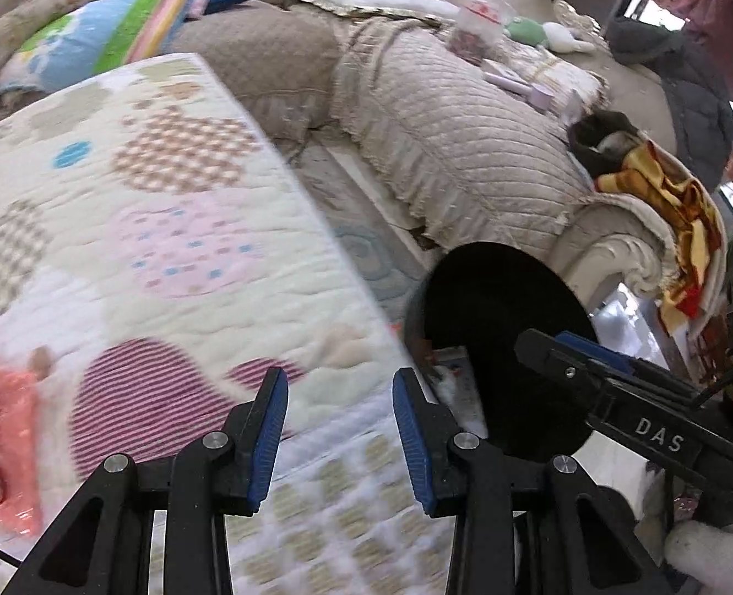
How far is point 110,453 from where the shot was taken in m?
0.122

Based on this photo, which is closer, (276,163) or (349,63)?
(276,163)

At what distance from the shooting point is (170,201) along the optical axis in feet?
0.673

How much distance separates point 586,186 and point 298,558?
2.687 feet

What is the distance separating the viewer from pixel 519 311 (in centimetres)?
34.6

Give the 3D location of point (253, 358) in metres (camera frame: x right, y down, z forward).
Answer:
(-0.059, 0.032, 0.170)

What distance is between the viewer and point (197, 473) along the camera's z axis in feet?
0.204

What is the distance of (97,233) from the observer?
0.581 feet

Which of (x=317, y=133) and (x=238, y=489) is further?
(x=317, y=133)

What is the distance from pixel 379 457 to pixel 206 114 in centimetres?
32.0

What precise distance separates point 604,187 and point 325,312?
0.664m

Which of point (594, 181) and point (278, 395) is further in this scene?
point (594, 181)

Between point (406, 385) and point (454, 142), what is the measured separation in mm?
736

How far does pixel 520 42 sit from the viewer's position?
0.832m

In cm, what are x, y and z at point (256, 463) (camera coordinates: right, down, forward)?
(-2.6, 4.1, 7.3)

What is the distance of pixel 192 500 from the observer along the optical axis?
0.055m

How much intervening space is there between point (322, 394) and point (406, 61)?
0.942 m

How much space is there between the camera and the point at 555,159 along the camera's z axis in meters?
0.621

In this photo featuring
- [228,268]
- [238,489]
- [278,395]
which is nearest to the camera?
[238,489]

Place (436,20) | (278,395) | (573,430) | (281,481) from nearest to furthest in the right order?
(278,395), (281,481), (573,430), (436,20)

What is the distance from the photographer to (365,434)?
0.167 meters

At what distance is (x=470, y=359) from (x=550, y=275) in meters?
0.165

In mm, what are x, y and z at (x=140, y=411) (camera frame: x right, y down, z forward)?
(-114, 59, 138)
